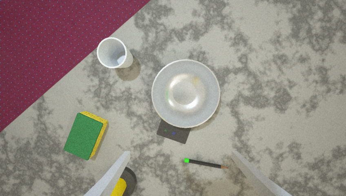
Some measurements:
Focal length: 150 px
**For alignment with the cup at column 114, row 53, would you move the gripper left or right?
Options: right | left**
left

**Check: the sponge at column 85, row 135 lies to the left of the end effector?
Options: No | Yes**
Yes

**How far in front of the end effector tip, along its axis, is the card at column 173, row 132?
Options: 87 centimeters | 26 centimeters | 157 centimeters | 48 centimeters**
26 centimeters

